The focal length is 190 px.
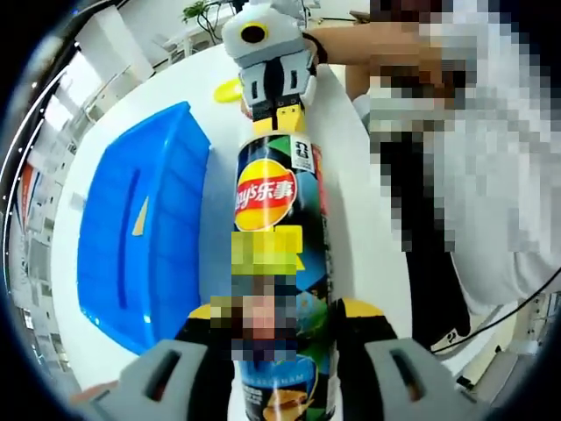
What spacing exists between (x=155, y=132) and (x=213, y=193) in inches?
4.22

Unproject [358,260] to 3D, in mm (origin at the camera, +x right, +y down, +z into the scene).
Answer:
(63, 40, 146)

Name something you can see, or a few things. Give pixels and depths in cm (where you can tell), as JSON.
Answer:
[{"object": "chip can", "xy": [279, 219], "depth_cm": 9.3}, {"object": "white table", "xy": [351, 167], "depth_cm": 17.4}, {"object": "blue box", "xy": [145, 238], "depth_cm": 9.7}, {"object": "person", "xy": [473, 175]}]

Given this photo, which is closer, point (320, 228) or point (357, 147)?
point (320, 228)

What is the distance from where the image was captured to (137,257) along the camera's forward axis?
0.173 metres

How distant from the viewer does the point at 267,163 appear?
0.103 meters

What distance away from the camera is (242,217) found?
0.099 meters

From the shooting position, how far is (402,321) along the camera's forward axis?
12.1 cm

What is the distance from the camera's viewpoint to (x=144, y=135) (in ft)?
0.521

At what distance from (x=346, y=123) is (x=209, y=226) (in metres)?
0.193

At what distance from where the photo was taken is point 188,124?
6.20 inches

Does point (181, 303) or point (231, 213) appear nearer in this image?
point (181, 303)

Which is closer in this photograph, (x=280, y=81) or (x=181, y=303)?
(x=181, y=303)

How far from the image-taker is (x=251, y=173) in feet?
0.346

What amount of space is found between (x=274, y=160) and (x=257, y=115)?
0.087 meters

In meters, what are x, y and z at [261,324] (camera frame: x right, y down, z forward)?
(-0.011, 0.052, 0.075)

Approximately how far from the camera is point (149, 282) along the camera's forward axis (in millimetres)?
92

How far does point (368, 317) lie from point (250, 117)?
19.6cm
